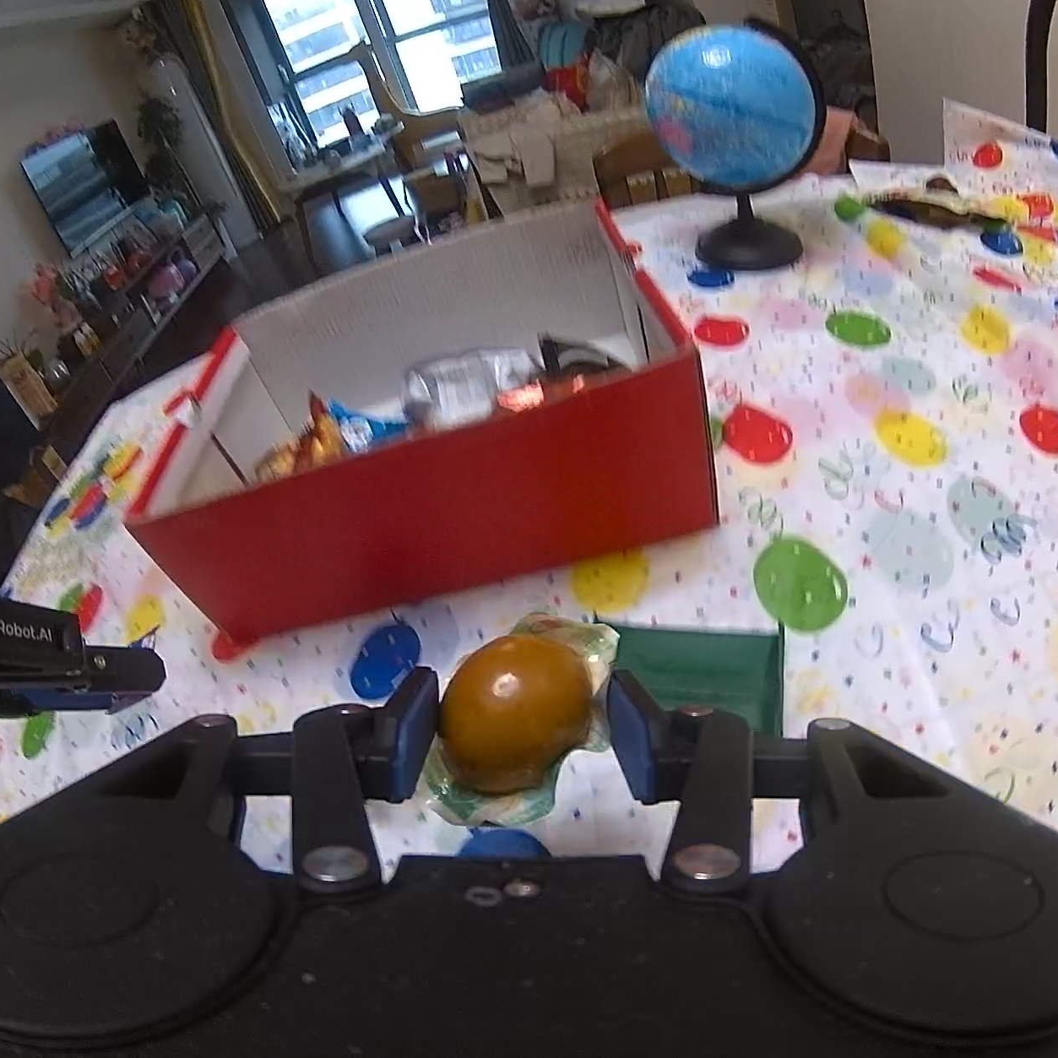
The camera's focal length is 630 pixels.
1. If you nudge a selection box from the brown egg near 520,701 to the blue globe on this image using arrow keys, do you press left or right?
right
2. Approaching the brown egg near 520,701 to sweep it over to the blue globe: come at it from the left or right, in camera terms?
left
3. On a crowded shelf, which would be harder to squeeze into a gap, the blue globe or the brown egg near 520,701?
the blue globe
4. If a flash went off at the camera, which object would its light reach first, the blue globe or the brown egg near 520,701?
the brown egg
5. Towing the blue globe and the brown egg near 520,701 away from the lens together, is the brown egg near 520,701 the trailing one?
yes
